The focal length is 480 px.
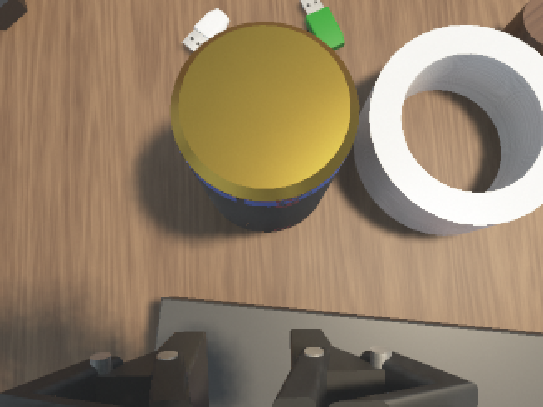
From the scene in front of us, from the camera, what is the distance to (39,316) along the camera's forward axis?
279 millimetres

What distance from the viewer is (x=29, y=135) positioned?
0.976 feet

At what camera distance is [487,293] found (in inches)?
11.12

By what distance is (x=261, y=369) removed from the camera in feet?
0.78

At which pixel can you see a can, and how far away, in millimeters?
(264, 122), 185 millimeters

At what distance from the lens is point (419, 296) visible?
11.10 inches

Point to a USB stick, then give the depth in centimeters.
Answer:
(206, 29), 30.1 centimeters
